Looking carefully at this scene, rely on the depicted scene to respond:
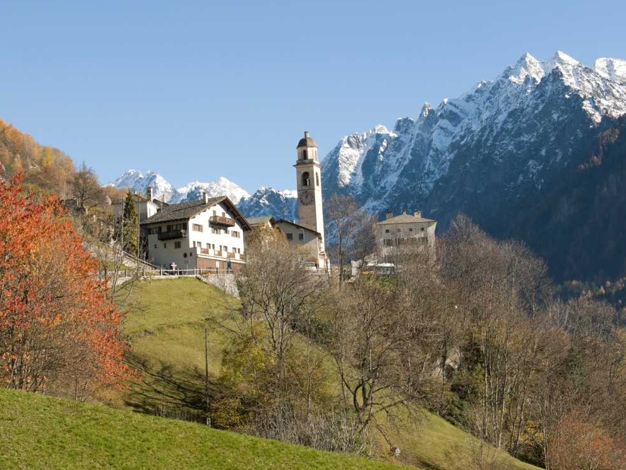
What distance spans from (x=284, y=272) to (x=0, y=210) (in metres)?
31.1

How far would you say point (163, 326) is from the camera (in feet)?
226

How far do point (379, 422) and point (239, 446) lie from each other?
32.9m

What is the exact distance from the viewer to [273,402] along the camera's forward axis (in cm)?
5667

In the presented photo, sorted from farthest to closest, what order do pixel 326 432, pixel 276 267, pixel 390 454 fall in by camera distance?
1. pixel 276 267
2. pixel 390 454
3. pixel 326 432

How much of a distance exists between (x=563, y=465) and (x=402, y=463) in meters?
17.3

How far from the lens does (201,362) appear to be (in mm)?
65198

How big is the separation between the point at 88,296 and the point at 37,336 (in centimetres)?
472

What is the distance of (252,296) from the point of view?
71.4m

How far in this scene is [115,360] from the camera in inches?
2097

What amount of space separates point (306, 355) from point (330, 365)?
248 inches

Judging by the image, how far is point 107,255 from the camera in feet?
243

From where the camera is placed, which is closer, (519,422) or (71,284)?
(71,284)

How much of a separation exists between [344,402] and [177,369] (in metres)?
13.7

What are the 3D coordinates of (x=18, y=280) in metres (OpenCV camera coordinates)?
(-17.47, 2.70, 45.61)

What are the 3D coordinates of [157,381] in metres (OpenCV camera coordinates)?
(-11.98, 11.26, 59.66)

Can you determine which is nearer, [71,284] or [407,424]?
[71,284]

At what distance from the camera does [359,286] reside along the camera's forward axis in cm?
7726

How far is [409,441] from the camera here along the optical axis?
6407 centimetres

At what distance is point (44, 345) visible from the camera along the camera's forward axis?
45.7 meters

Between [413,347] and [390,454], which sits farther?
[413,347]

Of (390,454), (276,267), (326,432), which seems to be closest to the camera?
(326,432)

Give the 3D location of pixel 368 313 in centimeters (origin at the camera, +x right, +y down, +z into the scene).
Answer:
(441, 625, 6242)
